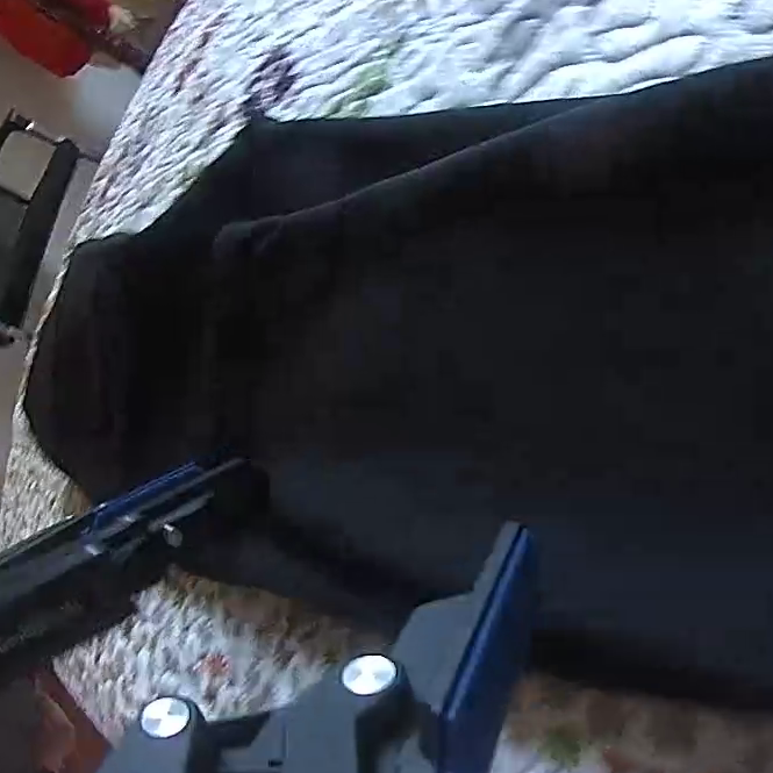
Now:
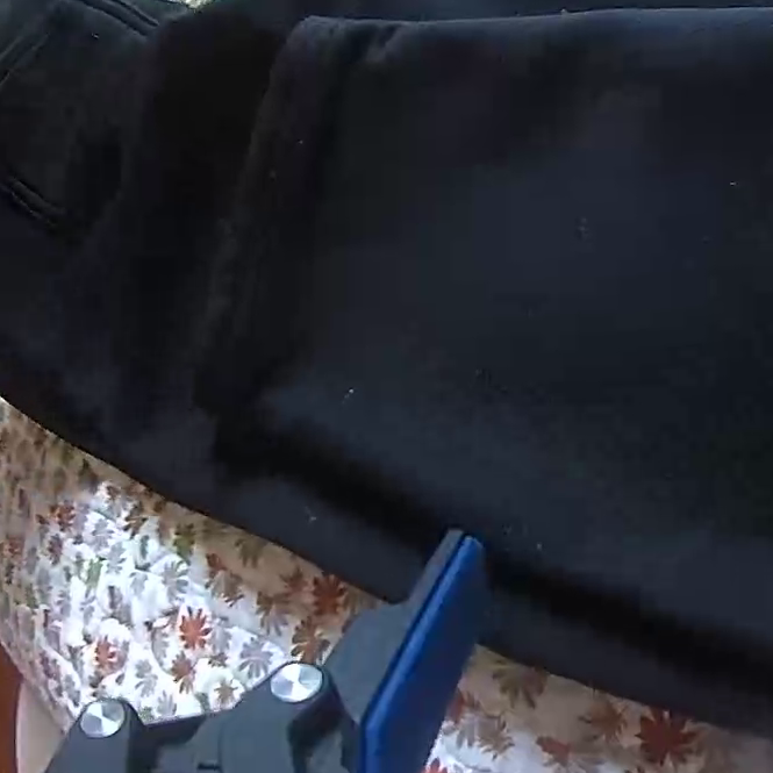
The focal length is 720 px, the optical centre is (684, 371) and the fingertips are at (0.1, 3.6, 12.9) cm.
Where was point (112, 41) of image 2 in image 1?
[101, 276]
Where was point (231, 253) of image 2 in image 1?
[209, 407]
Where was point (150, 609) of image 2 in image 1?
[190, 657]
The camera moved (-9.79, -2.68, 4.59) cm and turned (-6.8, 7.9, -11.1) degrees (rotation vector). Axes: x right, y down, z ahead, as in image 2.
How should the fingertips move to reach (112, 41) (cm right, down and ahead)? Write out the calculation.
Match in image 1: (101, 276)
Lens distortion: too large to triangulate
Depth ≈ 17.8 cm
Right of the camera ≈ -21.0 cm
Down from the camera ≈ -12.1 cm
From the fingertips = (right, down, depth) - fingertips = (-21.0, -12.1, 17.8) - (0.1, 3.6, 12.9) = (-21.1, -15.7, 4.9) cm
Would closing now pinch that exact spot? no
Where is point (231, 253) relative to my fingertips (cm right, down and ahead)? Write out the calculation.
Match in image 1: (209, 407)
Lens distortion: too large to triangulate
Depth ≈ 17.3 cm
Right of the camera ≈ -12.9 cm
Down from the camera ≈ -3.3 cm
From the fingertips = (right, down, depth) - fingertips = (-12.9, -3.3, 17.3) - (0.1, 3.6, 12.9) = (-13.0, -6.9, 4.4) cm
Would closing now pinch that exact spot? no
